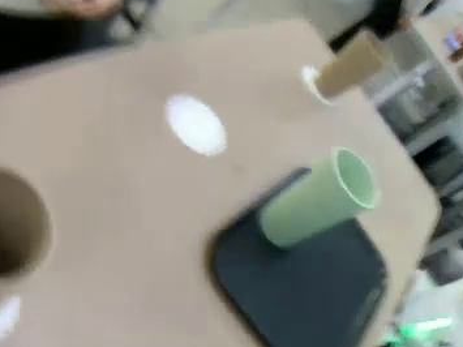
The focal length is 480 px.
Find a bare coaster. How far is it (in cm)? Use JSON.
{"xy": [194, 124], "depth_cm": 68.4}
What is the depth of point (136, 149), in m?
0.591
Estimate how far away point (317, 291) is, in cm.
70.0
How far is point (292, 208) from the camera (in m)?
0.630
